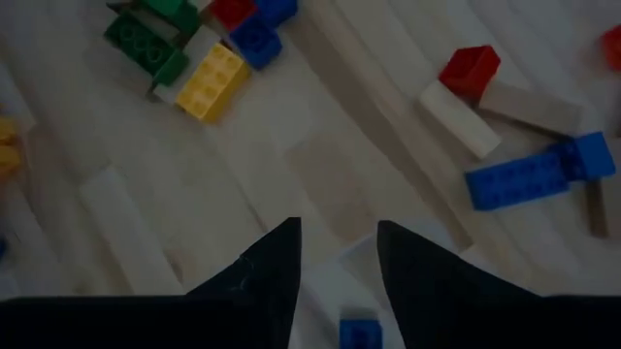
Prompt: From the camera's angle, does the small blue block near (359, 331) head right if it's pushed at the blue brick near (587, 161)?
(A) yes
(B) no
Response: A

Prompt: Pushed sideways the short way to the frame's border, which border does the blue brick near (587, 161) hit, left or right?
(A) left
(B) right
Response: B

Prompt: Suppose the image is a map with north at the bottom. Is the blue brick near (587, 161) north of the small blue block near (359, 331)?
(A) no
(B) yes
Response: A

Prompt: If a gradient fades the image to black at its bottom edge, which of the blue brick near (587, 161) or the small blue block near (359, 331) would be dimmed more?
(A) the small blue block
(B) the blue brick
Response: A

